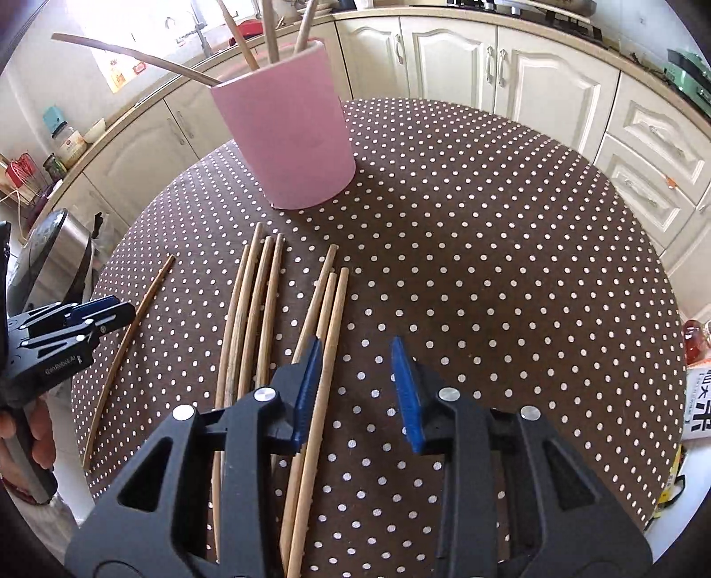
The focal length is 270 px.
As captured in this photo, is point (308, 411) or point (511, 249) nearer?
point (308, 411)

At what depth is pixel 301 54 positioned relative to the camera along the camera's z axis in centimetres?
11.0

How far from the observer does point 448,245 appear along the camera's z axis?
15.9 centimetres

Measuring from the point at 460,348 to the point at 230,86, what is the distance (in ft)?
0.602

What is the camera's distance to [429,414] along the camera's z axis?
0.072 metres

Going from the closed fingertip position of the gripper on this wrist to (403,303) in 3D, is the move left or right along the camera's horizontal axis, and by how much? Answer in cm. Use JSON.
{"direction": "right", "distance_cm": 2.4}

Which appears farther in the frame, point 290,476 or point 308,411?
point 290,476

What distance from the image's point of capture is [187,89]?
0.720 m

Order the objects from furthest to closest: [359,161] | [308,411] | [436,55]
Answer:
[436,55], [359,161], [308,411]

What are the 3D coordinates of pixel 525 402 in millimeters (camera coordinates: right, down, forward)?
(81, 62, 104)

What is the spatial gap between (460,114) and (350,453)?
1.013 ft

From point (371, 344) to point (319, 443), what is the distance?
5.7 cm

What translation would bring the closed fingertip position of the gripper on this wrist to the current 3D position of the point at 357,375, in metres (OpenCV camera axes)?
(-0.001, 0.014, 0.001)

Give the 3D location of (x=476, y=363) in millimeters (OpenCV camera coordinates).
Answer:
(59, 44, 122)

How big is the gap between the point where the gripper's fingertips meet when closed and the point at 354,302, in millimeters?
31

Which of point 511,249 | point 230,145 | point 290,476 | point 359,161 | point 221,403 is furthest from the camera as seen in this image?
point 230,145

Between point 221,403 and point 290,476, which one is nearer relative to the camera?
point 290,476

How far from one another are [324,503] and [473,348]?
0.352 ft

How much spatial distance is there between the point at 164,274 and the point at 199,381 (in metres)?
0.111

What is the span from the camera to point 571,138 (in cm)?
59.9

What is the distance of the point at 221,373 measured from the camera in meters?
0.139

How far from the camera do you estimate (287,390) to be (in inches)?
3.17

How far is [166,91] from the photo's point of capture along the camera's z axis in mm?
663

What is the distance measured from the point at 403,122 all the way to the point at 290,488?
30.5 centimetres

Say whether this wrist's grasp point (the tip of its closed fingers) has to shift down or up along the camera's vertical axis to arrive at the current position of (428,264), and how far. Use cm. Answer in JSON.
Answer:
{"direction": "up", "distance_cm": 4.2}

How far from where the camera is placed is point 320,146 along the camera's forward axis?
0.161 metres

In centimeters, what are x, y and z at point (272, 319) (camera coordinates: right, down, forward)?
(-5.0, 2.7, 15.4)
